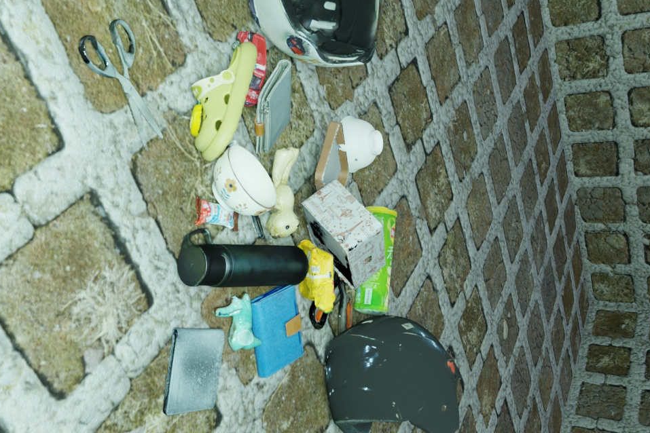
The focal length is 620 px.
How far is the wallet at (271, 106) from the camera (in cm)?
101.8
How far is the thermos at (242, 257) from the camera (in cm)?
97.1
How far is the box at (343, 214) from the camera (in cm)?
111.8
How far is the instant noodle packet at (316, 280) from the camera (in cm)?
108.3
